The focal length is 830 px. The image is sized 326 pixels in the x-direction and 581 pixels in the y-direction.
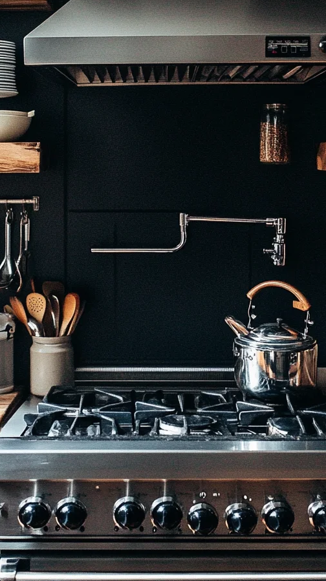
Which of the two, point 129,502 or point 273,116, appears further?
point 273,116

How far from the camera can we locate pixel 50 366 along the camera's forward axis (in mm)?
2370

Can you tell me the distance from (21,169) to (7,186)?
295mm

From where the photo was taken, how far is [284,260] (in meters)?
2.43

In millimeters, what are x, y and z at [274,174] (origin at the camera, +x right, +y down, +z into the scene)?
(339, -354, 2497)

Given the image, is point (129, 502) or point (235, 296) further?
point (235, 296)

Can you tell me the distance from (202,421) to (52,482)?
410 mm

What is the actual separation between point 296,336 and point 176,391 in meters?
0.42

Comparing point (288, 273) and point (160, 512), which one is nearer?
point (160, 512)

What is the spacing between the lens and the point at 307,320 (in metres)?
2.36

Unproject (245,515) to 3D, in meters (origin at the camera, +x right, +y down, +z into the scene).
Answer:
(0.18, 0.49, 1.83)

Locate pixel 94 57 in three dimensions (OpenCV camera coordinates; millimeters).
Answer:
(-160, -539, 1887)

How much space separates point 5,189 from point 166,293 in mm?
587

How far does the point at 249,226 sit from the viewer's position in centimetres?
251

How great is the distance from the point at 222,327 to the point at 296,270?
29cm

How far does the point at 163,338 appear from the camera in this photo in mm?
2536

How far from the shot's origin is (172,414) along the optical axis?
7.01 feet

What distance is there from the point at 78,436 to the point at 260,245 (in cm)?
88

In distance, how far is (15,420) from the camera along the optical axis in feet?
7.01

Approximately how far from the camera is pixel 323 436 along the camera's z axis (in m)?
1.96

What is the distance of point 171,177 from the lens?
2.50 metres
